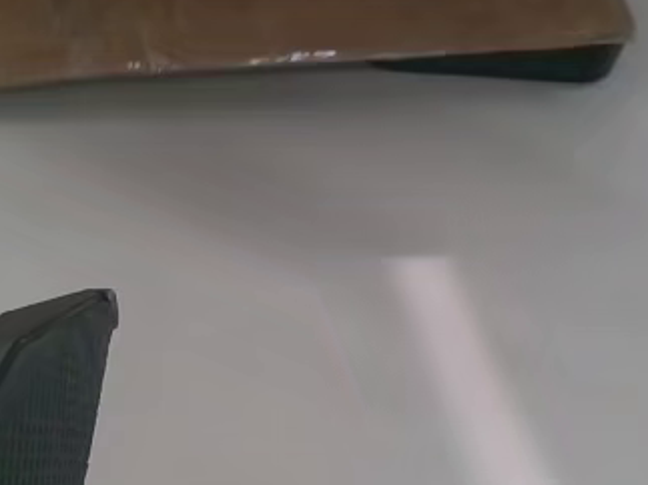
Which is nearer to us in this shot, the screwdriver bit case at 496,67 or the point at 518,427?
The point at 518,427.
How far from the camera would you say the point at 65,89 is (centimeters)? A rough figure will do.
21 cm.
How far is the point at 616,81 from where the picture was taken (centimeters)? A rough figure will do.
23 cm.
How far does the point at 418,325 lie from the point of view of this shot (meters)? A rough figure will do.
0.17 m.
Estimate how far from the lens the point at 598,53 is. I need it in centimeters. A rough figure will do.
22 cm.
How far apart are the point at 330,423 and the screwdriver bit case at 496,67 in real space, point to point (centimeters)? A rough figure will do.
11 cm.
